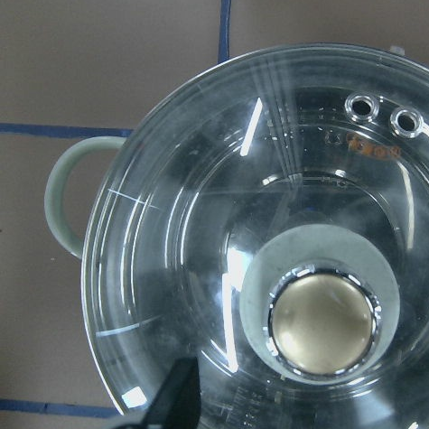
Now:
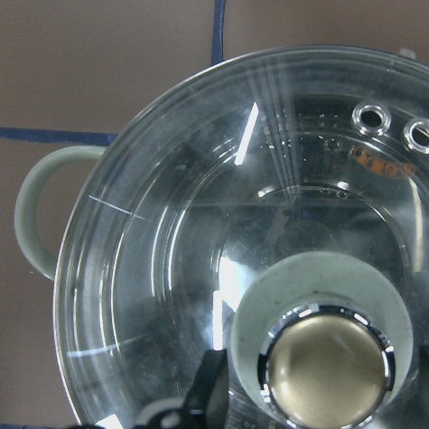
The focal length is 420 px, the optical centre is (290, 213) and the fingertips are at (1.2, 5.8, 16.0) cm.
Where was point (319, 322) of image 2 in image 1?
[315, 280]
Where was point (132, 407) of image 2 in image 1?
[153, 373]
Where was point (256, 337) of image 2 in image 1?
[261, 299]
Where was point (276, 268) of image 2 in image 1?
[278, 239]
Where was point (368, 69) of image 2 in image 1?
[359, 64]
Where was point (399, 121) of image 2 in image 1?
[386, 110]
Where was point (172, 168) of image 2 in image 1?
[186, 154]
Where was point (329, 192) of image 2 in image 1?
[329, 182]
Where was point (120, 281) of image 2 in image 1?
[139, 258]
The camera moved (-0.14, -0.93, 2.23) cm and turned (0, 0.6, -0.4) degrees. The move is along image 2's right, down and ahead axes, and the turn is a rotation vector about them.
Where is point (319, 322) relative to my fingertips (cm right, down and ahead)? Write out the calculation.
Same point in image 1: (315, 280)
Lens distortion: small
With the camera's turn undone = (315, 280) rotated by (0, -0.6, 0.4) degrees = (310, 280)
Disparity in y = 280 − 322 = -42 px
Pixels from centre = 280 − 213 = 67 px
Depth = (focal length × move down − pixels from centre × move ahead) ÷ disparity = (420 × (-0.93) − 67 × 2.23) ÷ (-42) = (-390.6 − 149.41) ÷ (-42) = -540.01 ÷ (-42) = 12.9 cm
Right of the camera = (x − centre x) × depth ÷ focal length = (319 − 290) × 12.9 ÷ 420 = 0.9 cm
Down from the camera = (y − centre y) × depth ÷ focal length = (322 − 213) × 12.9 ÷ 420 = 3.3 cm
Offset = (right, down, depth) − fingertips = (0.9, 3.3, 12.9) − (1.2, 5.8, 16.0) = (-0.3, -2.5, -3.1) cm
Is that point where the fingertips would close? no
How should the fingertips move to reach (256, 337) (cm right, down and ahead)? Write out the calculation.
Same point in image 1: (261, 299)
Lens distortion: small
With the camera's turn undone = (261, 299) rotated by (0, -0.6, 0.4) degrees = (256, 299)
Disparity in y = 299 − 337 = -38 px
Pixels from centre = 299 − 213 = 86 px
Depth = (focal length × move down − pixels from centre × move ahead) ÷ disparity = (420 × (-0.93) − 86 × 2.23) ÷ (-38) = (-390.6 − 191.78) ÷ (-38) = -582.38 ÷ (-38) = 15.3 cm
Right of the camera = (x − centre x) × depth ÷ focal length = (256 − 290) × 15.3 ÷ 420 = -1.2 cm
Down from the camera = (y − centre y) × depth ÷ focal length = (337 − 213) × 15.3 ÷ 420 = 4.5 cm
Offset = (right, down, depth) − fingertips = (-1.2, 4.5, 15.3) − (1.2, 5.8, 16.0) = (-2.4, -1.3, -0.7) cm
Is that point where the fingertips would close? maybe
